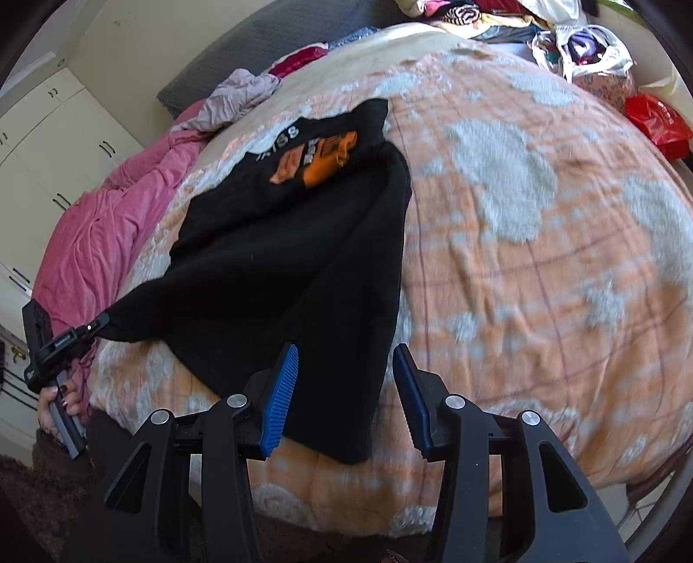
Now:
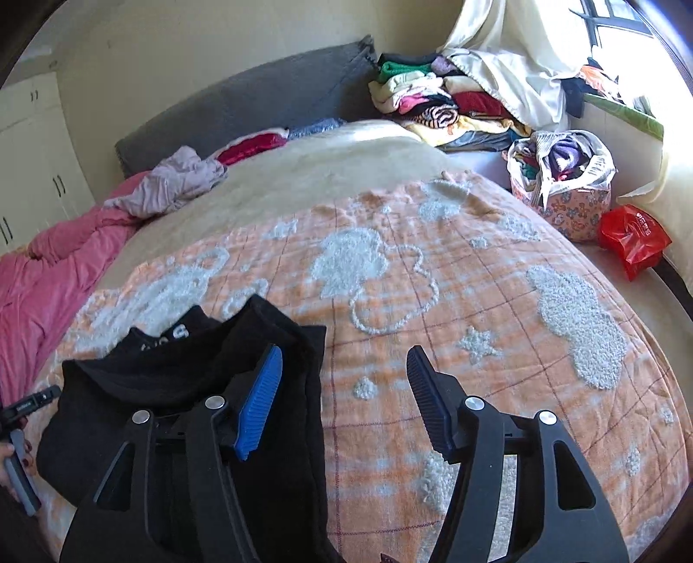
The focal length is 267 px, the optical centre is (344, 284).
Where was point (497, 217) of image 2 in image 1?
[492, 58]
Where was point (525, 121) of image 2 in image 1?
[544, 17]
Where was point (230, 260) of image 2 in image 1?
[313, 108]
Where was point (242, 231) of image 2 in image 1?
[316, 96]
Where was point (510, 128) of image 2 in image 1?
[532, 23]
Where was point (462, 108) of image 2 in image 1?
[483, 7]
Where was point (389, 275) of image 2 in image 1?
[421, 84]
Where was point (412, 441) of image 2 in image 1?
[440, 122]
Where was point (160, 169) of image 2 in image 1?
[221, 90]
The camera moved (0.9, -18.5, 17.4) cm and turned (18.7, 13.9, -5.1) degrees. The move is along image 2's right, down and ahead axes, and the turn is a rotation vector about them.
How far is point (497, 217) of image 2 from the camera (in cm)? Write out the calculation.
Match in image 1: (492, 58)
Lens distortion: too large to triangulate
Depth ≈ 30.6 cm
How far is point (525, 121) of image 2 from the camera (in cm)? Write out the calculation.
Match in image 1: (544, 17)
Lens distortion: too large to triangulate
Depth ≈ 95.9 cm
